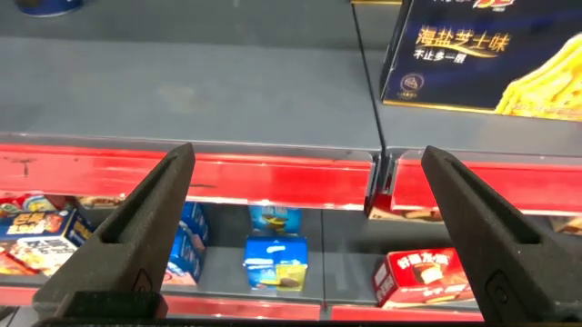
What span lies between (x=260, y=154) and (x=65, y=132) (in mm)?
152

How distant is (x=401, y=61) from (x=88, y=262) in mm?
216

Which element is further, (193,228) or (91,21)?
(193,228)

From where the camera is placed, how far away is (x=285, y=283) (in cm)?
49.7

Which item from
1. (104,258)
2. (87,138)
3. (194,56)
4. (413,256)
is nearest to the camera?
(104,258)

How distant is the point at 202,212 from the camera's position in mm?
563

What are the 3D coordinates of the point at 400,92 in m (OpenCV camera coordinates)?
(0.087, -0.056, 0.233)

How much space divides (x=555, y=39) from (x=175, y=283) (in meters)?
0.561

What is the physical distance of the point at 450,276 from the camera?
1.450 feet

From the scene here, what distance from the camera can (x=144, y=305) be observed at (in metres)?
0.059

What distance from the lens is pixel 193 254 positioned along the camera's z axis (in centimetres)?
49.7

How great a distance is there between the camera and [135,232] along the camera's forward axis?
0.079m

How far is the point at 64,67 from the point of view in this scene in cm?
27.8

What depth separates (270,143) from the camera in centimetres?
21.9

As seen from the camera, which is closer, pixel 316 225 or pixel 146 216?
pixel 146 216

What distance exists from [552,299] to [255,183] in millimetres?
184

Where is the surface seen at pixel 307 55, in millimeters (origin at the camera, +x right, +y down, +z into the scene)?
(18, -105, 291)

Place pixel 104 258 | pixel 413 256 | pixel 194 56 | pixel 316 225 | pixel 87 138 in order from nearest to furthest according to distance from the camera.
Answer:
pixel 104 258
pixel 87 138
pixel 194 56
pixel 413 256
pixel 316 225

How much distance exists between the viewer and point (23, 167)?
22.7 cm

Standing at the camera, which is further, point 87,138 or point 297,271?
point 297,271

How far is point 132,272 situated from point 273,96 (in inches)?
7.92

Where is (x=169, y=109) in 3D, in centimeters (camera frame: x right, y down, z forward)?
(-9.9, -4.4, 24.4)

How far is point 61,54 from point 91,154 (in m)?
0.147
